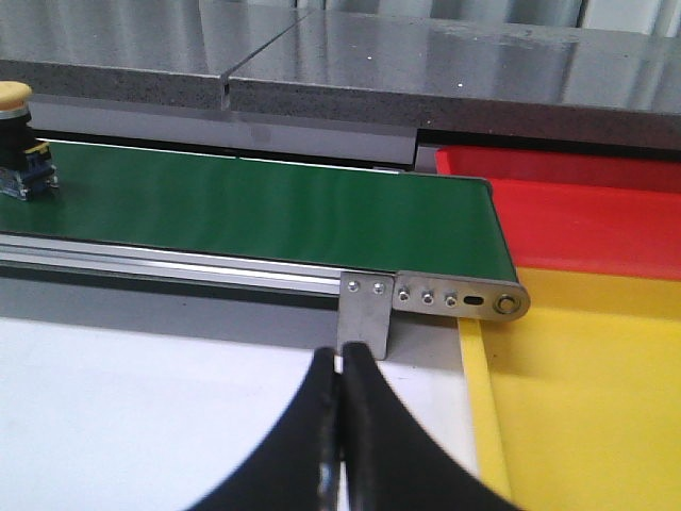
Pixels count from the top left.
<question>To drag the yellow button at (15, 93) away from the centre of the photo, which way should it be pulled, right or left?
A: right
B: left</question>
<answer>B</answer>
<question>Seen from the camera, is the motion right or left when the hand shifts sideways from where the green conveyor belt at (176, 201) is to where the yellow button at (15, 93) is?
A: right
B: left</question>
<answer>B</answer>
<question>Rotating the image by a full turn, which half holds the yellow tray at (576, 382), left or right?
A: left
B: right</question>
<answer>B</answer>
